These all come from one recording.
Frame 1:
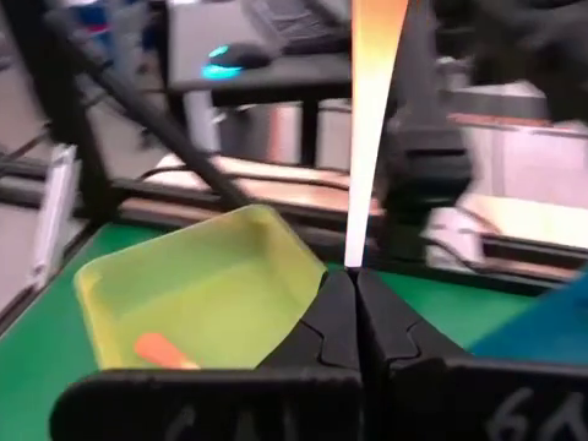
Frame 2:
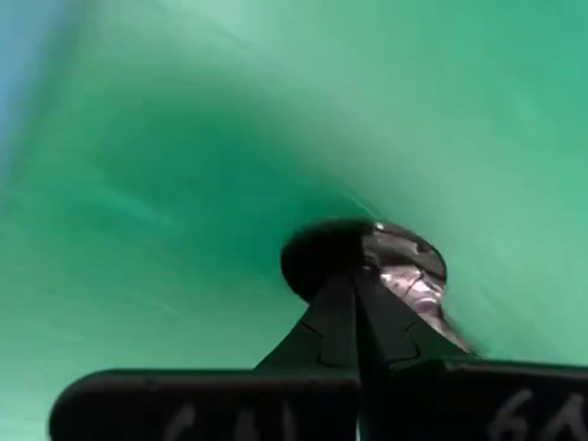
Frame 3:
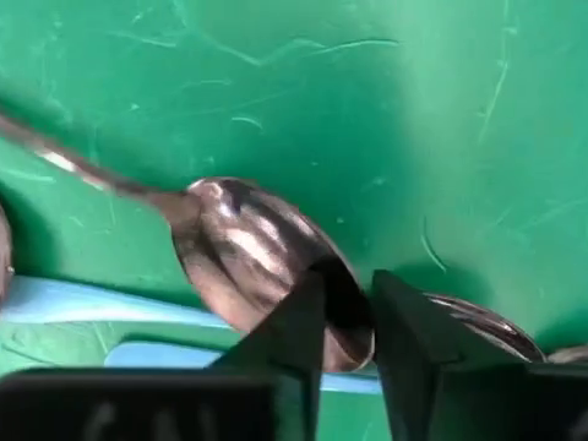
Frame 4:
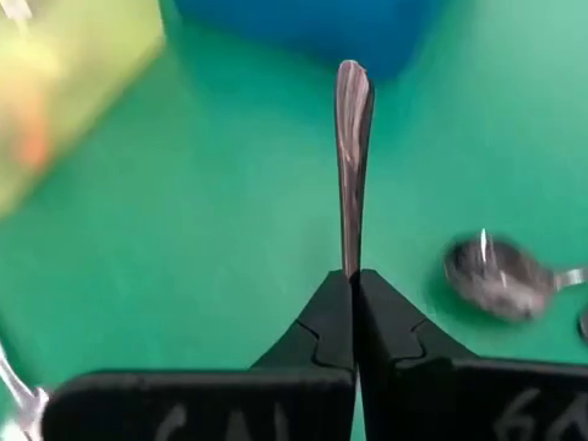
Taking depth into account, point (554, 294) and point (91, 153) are 244 mm apart.
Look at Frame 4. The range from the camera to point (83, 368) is 167 mm.
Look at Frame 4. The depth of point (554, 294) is 169 mm.
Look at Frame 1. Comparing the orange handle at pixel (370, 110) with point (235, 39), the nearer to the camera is the orange handle at pixel (370, 110).
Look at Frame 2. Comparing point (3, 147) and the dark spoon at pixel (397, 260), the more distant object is the dark spoon at pixel (397, 260).
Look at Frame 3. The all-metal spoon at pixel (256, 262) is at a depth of 106 mm.
